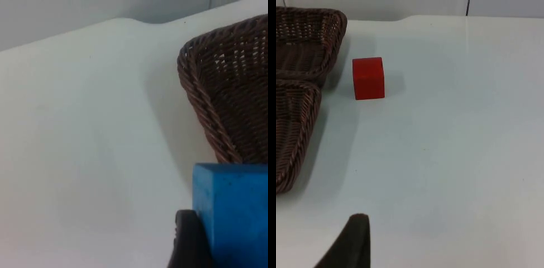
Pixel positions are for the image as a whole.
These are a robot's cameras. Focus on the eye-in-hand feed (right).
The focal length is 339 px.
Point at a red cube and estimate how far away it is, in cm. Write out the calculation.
Pixel: (368, 78)
Edges: (367, 58), (369, 99)
Size in the image = √((369 − 367)² + (99 − 58)²) = 41 px
True size ≈ 6.6 cm
Distance = focal length × true size ÷ size in the image = 339 × 6.6 ÷ 41 = 54.6 cm
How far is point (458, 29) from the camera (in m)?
0.70
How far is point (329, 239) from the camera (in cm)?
41.5
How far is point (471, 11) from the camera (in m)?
0.73
